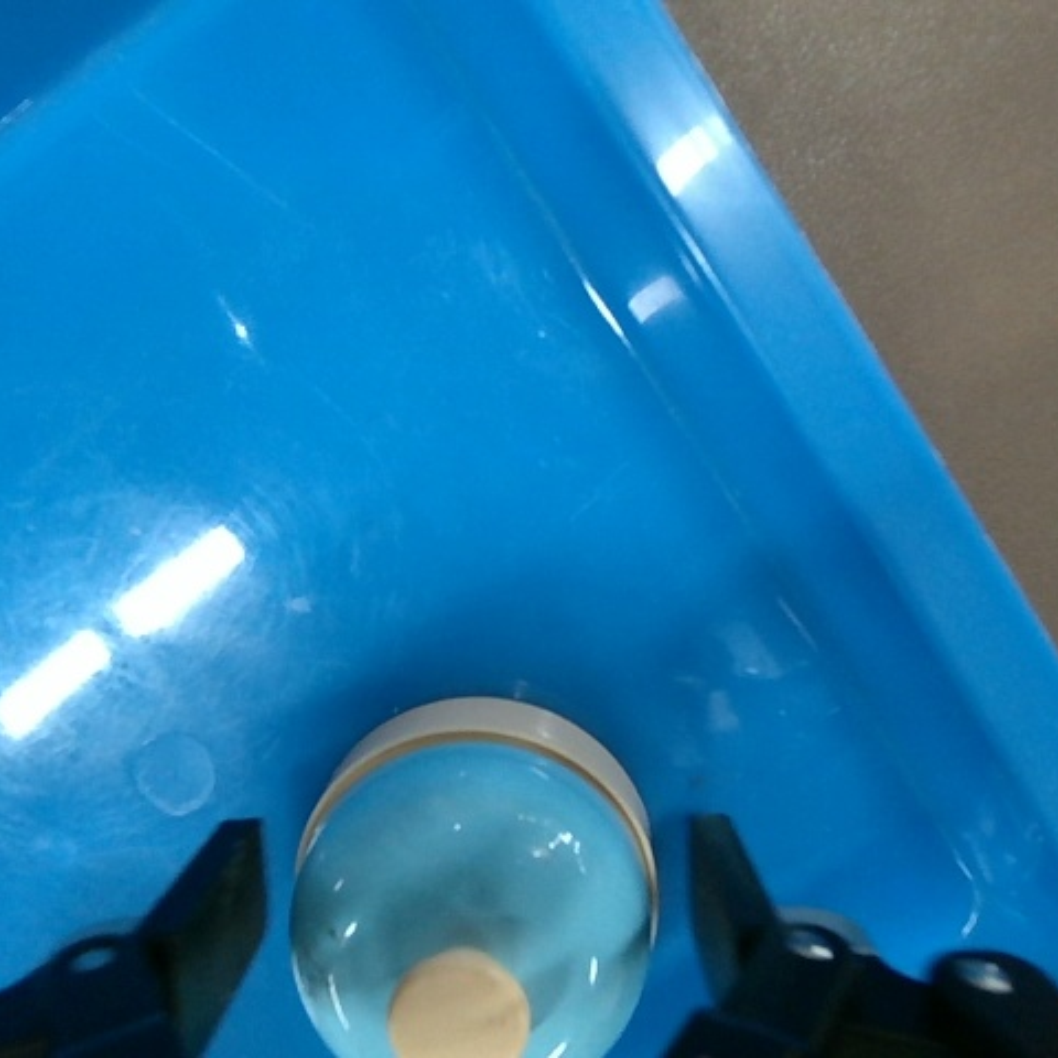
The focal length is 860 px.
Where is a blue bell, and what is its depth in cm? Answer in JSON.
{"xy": [477, 873], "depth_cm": 12.6}
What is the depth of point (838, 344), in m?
0.115
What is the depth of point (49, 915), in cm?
16.5
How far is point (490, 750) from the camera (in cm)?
13.6
